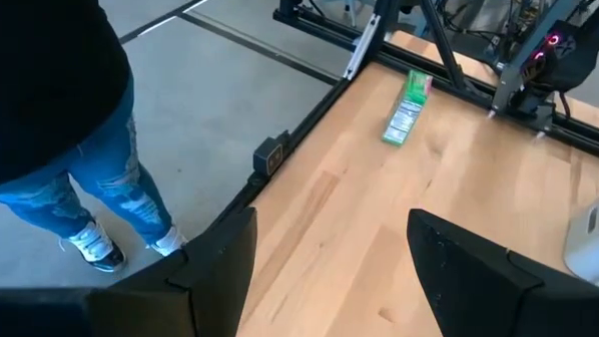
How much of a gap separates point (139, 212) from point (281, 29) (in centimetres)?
185.1

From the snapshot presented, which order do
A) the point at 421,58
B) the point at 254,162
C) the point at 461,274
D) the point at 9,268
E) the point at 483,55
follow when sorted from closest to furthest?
the point at 461,274 → the point at 254,162 → the point at 421,58 → the point at 9,268 → the point at 483,55

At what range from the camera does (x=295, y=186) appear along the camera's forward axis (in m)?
0.548

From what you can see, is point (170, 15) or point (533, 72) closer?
point (533, 72)

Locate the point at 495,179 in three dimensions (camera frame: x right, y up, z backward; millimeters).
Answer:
(368, -20, -601)

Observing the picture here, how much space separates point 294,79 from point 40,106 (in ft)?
5.321

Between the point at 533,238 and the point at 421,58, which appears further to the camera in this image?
the point at 421,58

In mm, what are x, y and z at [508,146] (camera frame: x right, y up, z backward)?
(431, 44, -659)

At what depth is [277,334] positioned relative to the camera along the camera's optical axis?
1.334 feet

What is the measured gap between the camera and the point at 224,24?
2375mm

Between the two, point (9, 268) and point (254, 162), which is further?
point (9, 268)

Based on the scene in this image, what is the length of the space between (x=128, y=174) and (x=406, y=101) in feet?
2.367

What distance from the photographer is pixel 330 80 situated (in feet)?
6.832

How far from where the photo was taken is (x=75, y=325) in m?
0.034

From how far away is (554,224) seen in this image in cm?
55.0

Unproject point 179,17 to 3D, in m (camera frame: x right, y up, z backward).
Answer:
(-0.873, 1.099, -2.369)

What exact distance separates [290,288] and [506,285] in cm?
41.0

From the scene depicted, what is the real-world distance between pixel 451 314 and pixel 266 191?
0.465m

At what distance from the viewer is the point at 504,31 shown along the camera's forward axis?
2198mm

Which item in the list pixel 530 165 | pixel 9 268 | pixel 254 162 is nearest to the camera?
pixel 254 162

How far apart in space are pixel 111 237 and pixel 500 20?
2.848m

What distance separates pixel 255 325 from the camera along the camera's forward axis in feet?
1.348

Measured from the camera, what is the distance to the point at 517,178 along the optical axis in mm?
608
